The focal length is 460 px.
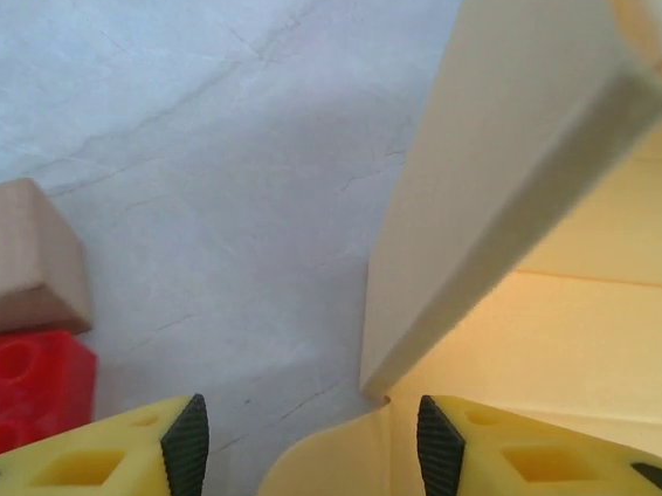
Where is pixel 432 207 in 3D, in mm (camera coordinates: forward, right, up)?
(72, 16, 6)

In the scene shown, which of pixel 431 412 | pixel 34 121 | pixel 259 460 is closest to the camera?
pixel 431 412

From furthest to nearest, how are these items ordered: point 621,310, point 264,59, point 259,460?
point 264,59 → point 621,310 → point 259,460

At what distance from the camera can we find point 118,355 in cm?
11.5

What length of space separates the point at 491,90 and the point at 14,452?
82 mm

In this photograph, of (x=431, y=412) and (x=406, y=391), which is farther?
(x=406, y=391)

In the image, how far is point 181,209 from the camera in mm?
138

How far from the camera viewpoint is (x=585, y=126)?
0.116ft

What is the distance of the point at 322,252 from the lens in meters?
0.135

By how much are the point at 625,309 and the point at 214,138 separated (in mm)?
134

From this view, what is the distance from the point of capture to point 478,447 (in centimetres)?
6.9

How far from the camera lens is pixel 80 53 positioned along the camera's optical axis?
0.169 metres

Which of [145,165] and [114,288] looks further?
[145,165]

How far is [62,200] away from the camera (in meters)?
0.137

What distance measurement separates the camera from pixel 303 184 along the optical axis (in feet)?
0.481

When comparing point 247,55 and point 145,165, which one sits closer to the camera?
point 145,165

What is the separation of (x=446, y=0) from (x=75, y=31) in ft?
0.509

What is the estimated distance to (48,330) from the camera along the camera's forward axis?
0.109m

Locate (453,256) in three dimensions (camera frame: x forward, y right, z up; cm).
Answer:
(5.9, 1.5, -0.1)

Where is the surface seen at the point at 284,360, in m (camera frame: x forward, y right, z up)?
(0.118, -0.012, -0.029)

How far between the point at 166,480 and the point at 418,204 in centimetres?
6.1

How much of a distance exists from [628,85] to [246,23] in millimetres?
181

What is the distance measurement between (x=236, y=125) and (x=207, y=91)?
0.020 metres
